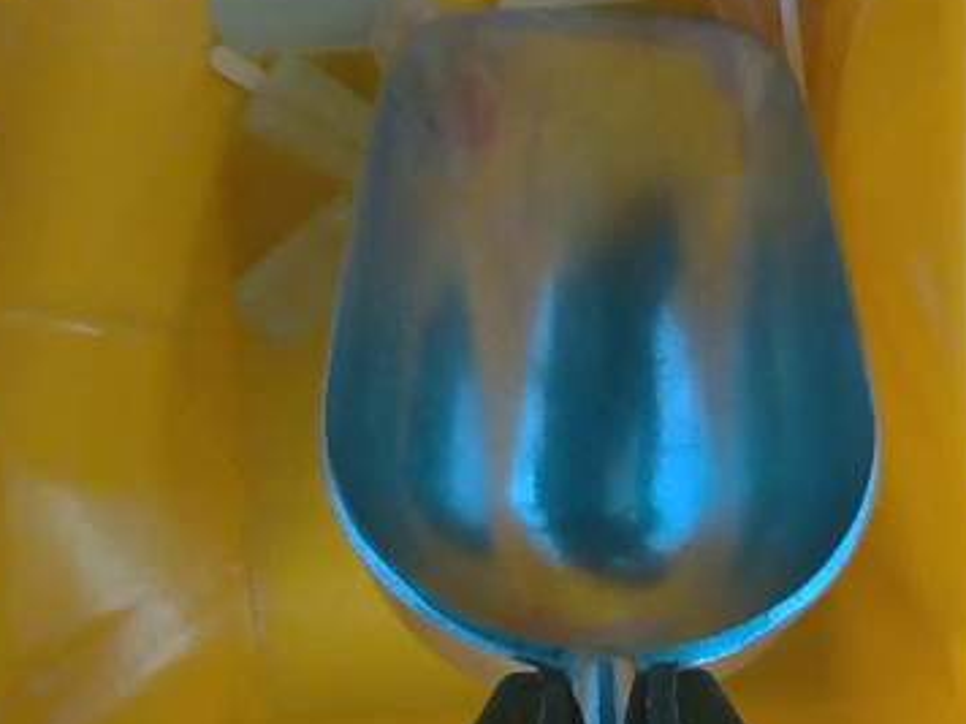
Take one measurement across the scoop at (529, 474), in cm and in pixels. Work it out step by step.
Actual span ~ 5.6 cm
Endpoints: (329, 474), (875, 474)
Span in the image = 875 - 329 = 546 px
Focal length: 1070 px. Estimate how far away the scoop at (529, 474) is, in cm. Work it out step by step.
Depth = focal length * actual span / span in the image = 1070 * 5.6 / 546 = 11.0 cm
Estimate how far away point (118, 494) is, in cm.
14.4
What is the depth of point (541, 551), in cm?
11.4
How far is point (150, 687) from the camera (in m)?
0.150
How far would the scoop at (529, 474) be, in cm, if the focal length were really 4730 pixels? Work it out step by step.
Depth = focal length * actual span / span in the image = 4730 * 5.6 / 546 = 48.5 cm
